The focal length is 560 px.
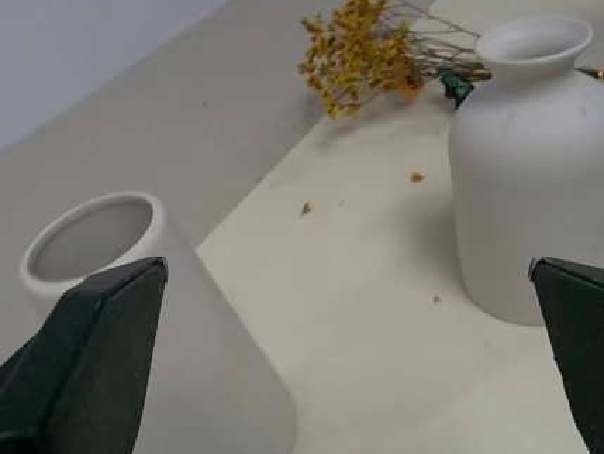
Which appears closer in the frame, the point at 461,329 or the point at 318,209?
the point at 461,329

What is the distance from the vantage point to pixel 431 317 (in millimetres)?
296

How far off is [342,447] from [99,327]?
0.666ft

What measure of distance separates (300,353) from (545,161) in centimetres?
15.5

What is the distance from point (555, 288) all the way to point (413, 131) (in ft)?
1.192

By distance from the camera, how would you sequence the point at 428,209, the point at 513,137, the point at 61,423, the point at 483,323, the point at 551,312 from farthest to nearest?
the point at 428,209 > the point at 483,323 > the point at 513,137 > the point at 551,312 > the point at 61,423

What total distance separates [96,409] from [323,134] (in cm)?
42.5

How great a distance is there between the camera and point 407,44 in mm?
450

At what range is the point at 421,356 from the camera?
278 millimetres

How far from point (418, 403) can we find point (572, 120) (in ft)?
0.459

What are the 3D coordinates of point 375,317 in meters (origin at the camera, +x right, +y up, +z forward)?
(0.040, -0.050, 0.305)

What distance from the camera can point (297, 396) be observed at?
27.7cm

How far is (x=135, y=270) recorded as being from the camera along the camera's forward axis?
9.2 cm

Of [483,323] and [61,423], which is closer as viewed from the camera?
[61,423]

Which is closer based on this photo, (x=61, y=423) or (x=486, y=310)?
(x=61, y=423)

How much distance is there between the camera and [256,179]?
0.450 meters

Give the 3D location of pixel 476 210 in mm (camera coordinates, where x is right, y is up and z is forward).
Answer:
(80, 7, 255)

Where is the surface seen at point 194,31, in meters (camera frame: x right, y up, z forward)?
(-0.158, 0.288, 0.821)

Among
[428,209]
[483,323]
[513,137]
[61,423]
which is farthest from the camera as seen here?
[428,209]

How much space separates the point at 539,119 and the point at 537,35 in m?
0.045

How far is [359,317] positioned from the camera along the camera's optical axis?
307 millimetres

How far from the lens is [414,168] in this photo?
15.99 inches

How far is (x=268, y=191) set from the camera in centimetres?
43.3
